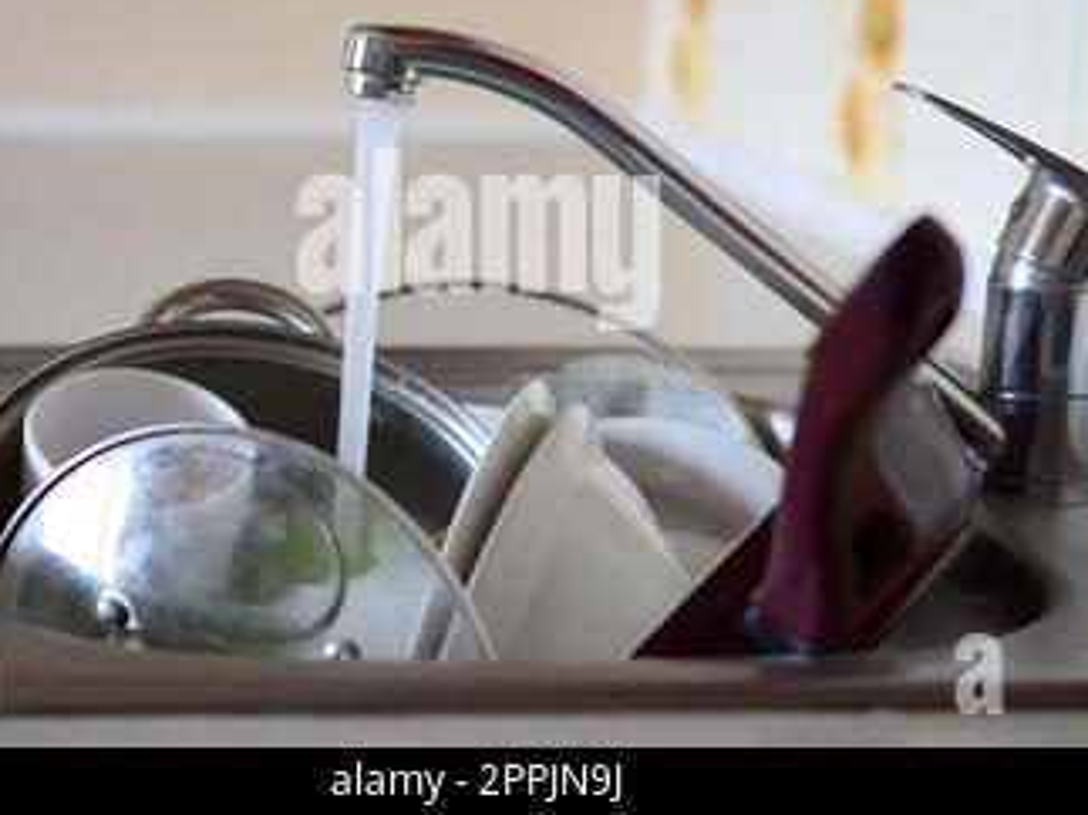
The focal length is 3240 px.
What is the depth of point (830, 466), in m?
1.132
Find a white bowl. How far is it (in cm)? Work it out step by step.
Location: (574, 557)
Edge pixels: (567, 658), (581, 409)
Size in pixels = sqrt((581 - 567)**2 + (658 - 409)**2) = 249 px
True size ~ 10.1 cm
Depth = focal length * true size / size in pixels = 3240 * 10.1 / 249 = 131.4 cm
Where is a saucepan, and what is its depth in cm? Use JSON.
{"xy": [240, 375], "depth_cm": 155.1}
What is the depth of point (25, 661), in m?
1.155
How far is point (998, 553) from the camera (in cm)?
136.1
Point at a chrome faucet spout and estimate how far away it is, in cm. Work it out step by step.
Location: (634, 156)
Edge pixels: (352, 28), (1005, 439)
Size in pixels = sqrt((1005 - 352)**2 + (439 - 28)**2) = 772 px
True size ~ 32.5 cm
Depth = focal length * true size / size in pixels = 3240 * 32.5 / 772 = 136.4 cm
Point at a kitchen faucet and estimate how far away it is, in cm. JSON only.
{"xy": [1025, 277], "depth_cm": 136.7}
